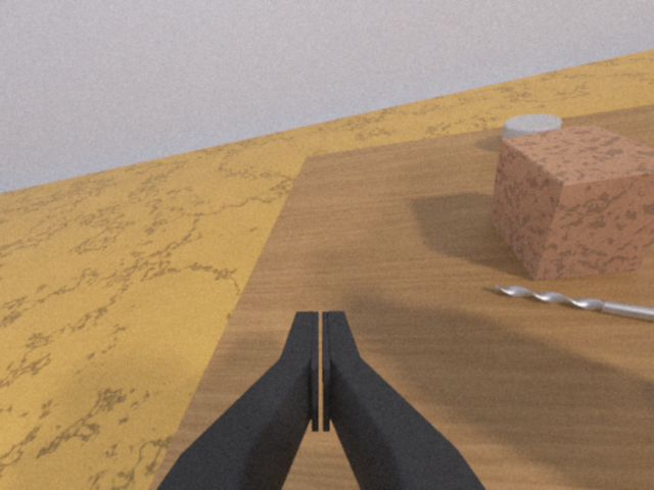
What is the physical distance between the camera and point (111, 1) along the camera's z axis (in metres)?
0.462

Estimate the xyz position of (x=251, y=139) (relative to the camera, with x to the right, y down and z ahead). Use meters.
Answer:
(-0.135, -0.190, 0.533)

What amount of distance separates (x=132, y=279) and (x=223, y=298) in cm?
9.9

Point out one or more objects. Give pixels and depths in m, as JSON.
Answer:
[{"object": "cylinder", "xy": [529, 125], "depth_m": 0.275}, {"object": "box", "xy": [574, 201], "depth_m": 0.133}]

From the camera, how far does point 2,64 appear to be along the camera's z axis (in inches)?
19.74

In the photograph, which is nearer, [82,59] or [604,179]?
[604,179]

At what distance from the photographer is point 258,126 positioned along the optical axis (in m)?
0.581

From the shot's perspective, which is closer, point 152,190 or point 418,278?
point 418,278

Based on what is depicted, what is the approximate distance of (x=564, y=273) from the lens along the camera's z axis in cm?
15.8

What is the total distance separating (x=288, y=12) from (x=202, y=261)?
1.512ft

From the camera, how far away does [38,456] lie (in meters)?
0.138

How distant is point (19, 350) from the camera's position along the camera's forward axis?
0.200 m

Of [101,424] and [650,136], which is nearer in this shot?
[101,424]

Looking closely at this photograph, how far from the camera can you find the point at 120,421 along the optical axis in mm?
145

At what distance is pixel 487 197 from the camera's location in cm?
23.7

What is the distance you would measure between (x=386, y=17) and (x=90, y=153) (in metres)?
0.614

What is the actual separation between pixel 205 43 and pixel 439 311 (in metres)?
0.573

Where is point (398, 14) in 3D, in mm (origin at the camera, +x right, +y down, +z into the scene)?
(118, -382, 492)
